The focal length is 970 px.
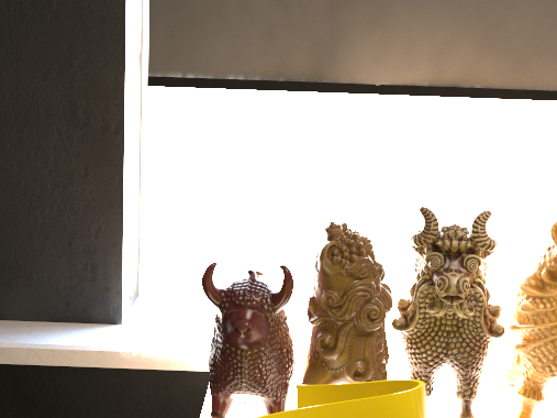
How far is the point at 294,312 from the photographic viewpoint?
10.5 feet

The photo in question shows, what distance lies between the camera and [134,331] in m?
3.02

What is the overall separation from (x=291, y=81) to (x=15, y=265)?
101 centimetres

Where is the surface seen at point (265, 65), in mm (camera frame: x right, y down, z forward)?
(-40, -426, 2870)

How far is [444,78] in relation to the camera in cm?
286

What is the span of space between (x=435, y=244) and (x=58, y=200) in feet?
4.06

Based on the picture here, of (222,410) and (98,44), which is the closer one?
(222,410)

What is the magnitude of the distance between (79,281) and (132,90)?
1.98 feet

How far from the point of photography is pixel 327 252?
2.31 meters

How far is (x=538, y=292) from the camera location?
232 centimetres

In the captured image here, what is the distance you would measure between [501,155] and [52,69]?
1.46 meters

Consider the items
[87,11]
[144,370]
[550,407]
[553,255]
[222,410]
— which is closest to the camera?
[553,255]

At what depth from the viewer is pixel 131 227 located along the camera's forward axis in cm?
313

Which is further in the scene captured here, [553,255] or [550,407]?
[550,407]

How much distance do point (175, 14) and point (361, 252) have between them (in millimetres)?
993

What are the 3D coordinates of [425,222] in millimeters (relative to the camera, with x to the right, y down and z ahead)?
(348, 32, 2308)

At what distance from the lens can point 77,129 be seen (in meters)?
2.93

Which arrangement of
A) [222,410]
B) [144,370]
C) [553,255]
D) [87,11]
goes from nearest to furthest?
1. [553,255]
2. [222,410]
3. [87,11]
4. [144,370]

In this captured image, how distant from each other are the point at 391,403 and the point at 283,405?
68cm

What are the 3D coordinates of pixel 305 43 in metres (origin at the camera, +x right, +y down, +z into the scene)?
(0.08, -0.49, 2.86)

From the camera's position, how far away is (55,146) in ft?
9.68

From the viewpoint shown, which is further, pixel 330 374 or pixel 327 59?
pixel 327 59

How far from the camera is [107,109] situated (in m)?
2.92
